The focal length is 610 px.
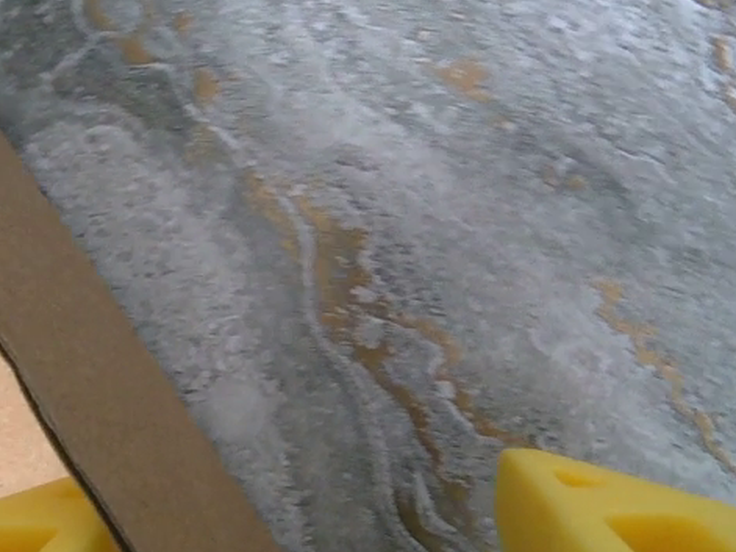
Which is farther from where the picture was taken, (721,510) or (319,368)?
(319,368)

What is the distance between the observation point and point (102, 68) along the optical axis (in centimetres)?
11.1

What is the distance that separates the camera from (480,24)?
0.111m

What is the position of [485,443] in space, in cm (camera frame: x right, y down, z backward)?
(2.1, 3.0, -11.3)

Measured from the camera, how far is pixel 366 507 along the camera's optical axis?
0.113m

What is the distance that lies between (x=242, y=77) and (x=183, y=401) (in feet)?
0.201

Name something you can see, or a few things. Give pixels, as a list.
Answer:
- raised wall (10, 297)

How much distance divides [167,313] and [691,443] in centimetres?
9.7

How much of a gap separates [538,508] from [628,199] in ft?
0.196

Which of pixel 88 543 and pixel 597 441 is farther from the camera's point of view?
pixel 597 441

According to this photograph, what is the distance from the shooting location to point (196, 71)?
11.1cm

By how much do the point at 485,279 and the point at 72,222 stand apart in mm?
78

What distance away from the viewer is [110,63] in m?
0.111

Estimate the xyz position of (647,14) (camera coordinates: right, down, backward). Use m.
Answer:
(0.050, -0.047, -0.111)

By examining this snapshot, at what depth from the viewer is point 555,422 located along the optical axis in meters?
0.113

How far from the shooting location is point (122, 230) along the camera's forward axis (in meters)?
0.112

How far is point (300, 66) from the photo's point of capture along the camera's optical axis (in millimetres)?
111
